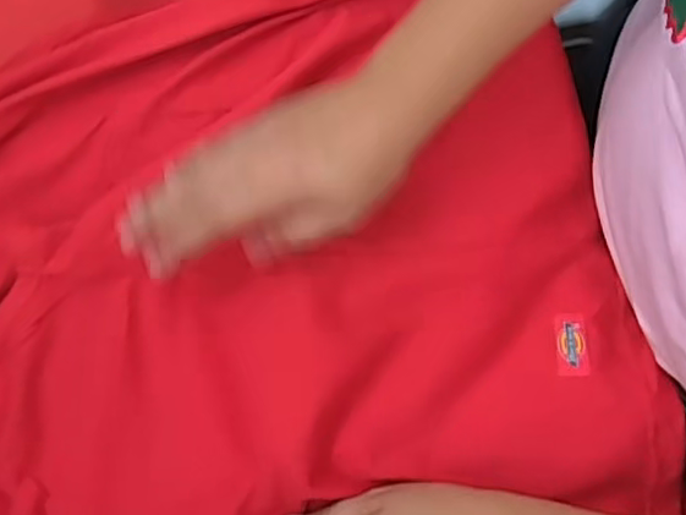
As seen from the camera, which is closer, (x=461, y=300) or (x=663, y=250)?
(x=663, y=250)

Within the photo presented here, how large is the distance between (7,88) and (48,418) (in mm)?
217

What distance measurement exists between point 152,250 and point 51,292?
0.271 ft

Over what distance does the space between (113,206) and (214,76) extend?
0.117 meters

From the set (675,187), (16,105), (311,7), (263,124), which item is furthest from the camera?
(311,7)

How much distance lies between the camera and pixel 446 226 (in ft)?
1.556

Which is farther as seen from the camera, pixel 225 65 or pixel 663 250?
pixel 225 65

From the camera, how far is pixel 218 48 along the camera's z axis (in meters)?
0.482

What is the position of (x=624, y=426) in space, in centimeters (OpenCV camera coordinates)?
(17.6, 10.2, 46.7)

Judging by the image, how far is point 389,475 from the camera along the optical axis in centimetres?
47.6

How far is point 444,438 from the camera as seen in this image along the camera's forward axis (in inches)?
18.75

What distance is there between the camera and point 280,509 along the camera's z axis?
480 millimetres

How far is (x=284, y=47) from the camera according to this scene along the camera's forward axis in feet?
1.632

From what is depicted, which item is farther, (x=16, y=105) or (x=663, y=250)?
(x=16, y=105)

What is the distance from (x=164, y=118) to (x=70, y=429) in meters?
0.213

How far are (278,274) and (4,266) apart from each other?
0.181m

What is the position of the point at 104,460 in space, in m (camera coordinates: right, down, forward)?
(-0.155, 0.127, 0.470)

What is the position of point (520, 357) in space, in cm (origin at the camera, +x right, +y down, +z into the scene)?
(11.7, 6.3, 48.4)

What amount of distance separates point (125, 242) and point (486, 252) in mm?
234

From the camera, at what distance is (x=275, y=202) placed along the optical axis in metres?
0.400

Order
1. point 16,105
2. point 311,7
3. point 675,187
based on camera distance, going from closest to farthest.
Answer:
point 675,187 → point 16,105 → point 311,7

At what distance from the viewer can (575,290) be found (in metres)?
0.493

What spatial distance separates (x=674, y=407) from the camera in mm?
469
